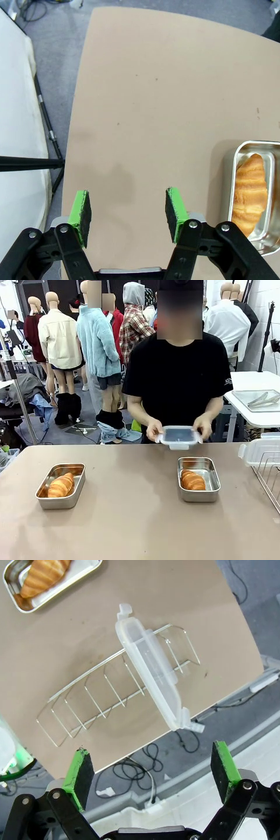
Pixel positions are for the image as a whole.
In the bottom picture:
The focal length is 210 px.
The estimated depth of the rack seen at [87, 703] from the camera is 44.1 centimeters.
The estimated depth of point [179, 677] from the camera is 42.6 centimeters.
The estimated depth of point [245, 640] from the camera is 40.1 centimeters.
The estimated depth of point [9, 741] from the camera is 59.1 centimeters.
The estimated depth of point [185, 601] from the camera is 38.5 centimeters.
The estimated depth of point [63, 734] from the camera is 45.9 centimeters.
